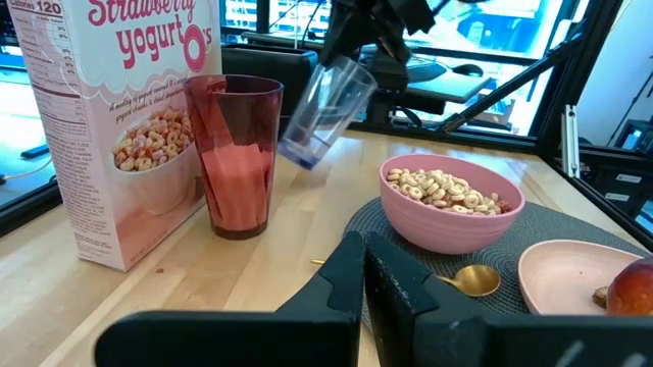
I want to know how far pixel (198, 181) is from the camera.
~38.2 cm
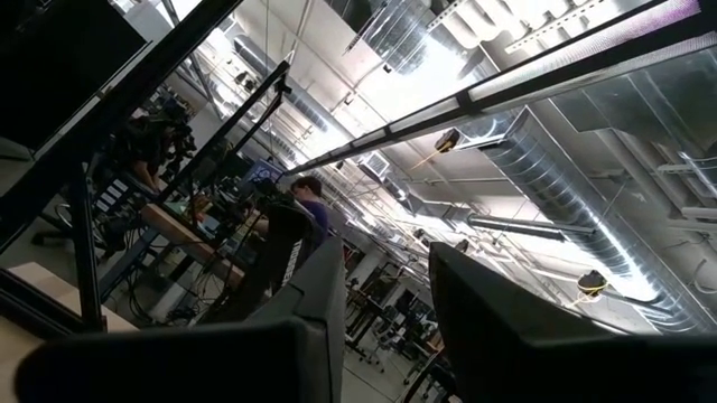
I want to know how far pixel (464, 174) is from the camera.
~456.4 cm
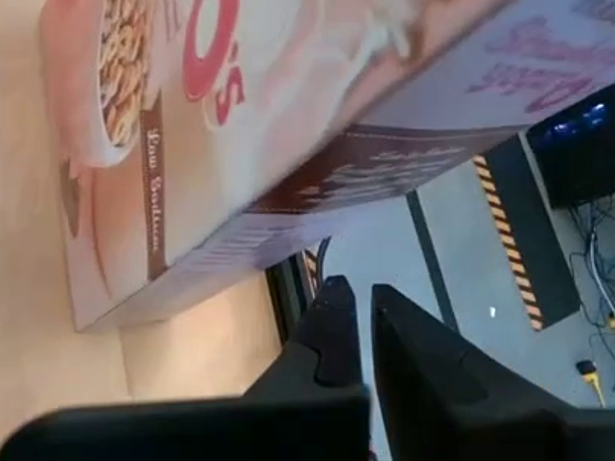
I want to know how far pixel (15, 187) is from the camera.
~25.7 cm
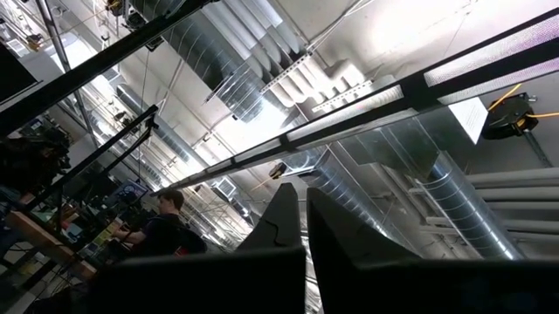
I want to know how far pixel (409, 246) is from the camera.
~356.4 cm
